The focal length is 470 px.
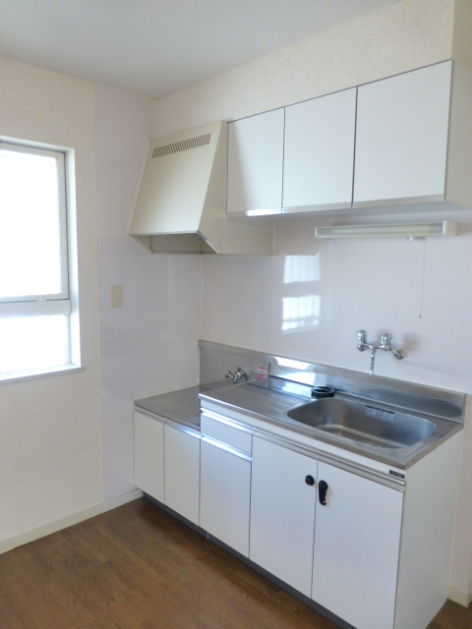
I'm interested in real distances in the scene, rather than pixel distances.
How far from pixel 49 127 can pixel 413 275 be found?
6.72 ft

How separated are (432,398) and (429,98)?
128 centimetres

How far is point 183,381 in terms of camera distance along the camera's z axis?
331 cm

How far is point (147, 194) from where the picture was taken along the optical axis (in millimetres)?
2834

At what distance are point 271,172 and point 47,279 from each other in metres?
1.43

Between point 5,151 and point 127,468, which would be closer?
point 5,151

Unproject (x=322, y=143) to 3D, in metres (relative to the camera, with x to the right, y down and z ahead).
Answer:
(0.38, -0.75, 2.05)

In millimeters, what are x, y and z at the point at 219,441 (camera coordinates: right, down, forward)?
(-86, 673, 2463)

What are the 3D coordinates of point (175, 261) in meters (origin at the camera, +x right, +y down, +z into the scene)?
(-0.41, -0.36, 3.16)

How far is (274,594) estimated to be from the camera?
2248mm

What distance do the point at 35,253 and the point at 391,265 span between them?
6.36 feet

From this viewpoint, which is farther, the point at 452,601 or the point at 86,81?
the point at 86,81

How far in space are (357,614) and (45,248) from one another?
94.4 inches

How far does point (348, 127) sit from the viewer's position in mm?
1959

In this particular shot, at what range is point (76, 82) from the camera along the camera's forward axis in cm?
259

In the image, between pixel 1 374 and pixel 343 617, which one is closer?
pixel 343 617

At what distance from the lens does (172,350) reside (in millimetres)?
3213

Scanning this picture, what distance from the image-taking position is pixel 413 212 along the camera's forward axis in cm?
213

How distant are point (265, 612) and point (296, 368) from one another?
4.01 feet

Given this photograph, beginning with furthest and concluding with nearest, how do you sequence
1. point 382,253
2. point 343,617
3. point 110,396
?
point 110,396, point 382,253, point 343,617

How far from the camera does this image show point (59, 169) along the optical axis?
8.77 feet

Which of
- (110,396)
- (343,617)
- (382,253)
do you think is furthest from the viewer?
(110,396)

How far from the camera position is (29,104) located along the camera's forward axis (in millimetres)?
2434
